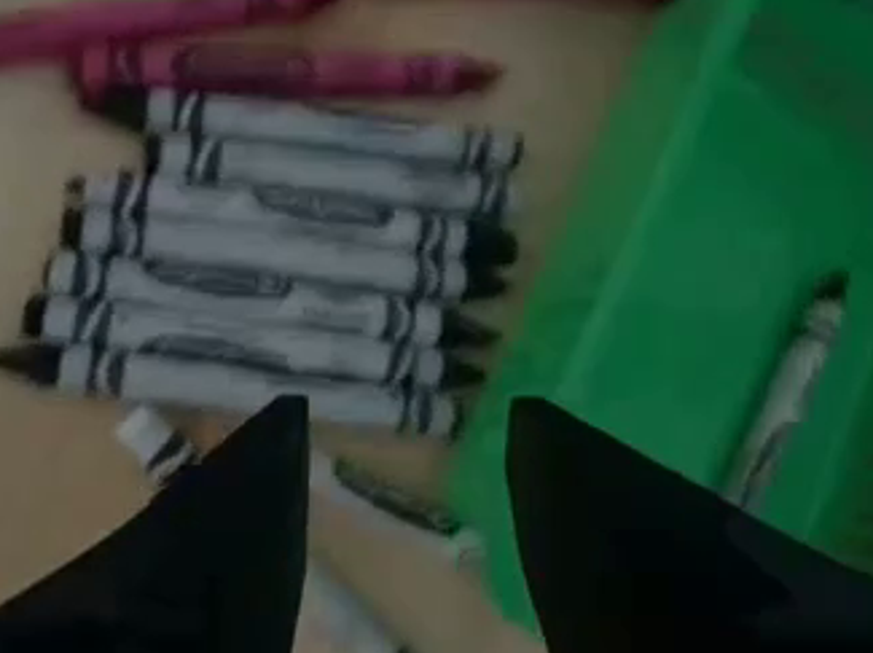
What distance lies between the green plastic slatted basket @ (868, 232) and the tips of the gripper?
A: 16 centimetres
B: 9 centimetres
=> A
how to center the jaws on the loose grey-and-maroon wax crayons @ (280, 267)? left or right, up or down, how much
A: left: 2 centimetres, up: 0 centimetres
B: right: 2 centimetres, up: 0 centimetres
=> A
Teleop check — nudging the hand 3 centimetres forward, would it still be short of the loose grey-and-maroon wax crayons @ (280, 267)?
A: Yes
B: No
=> A
